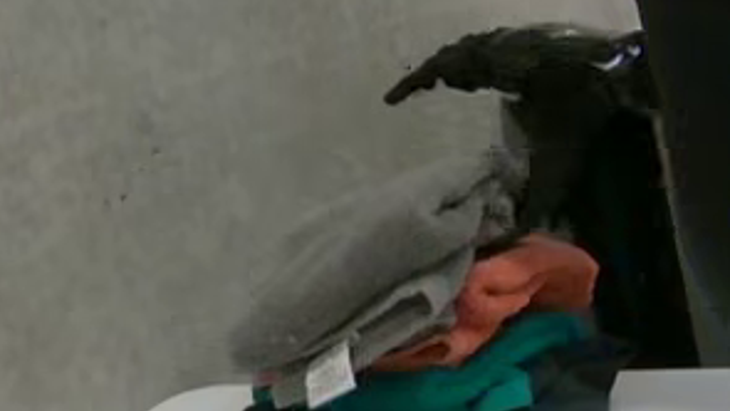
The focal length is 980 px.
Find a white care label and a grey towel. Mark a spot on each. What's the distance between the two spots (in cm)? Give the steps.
White care label: at (327, 380), depth ≈ 61.6 cm
Grey towel: at (369, 273), depth ≈ 58.3 cm
Gap across the image ≈ 7.4 cm
Depth gap = 61.6 − 58.3 = 3.3 cm
Total distance = √(gap across the image² + depth gap²) = √(7.4² + 3.3²) = 8.1 cm
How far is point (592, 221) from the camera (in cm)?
194.0
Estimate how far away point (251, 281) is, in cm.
113.1
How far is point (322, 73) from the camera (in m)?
1.31
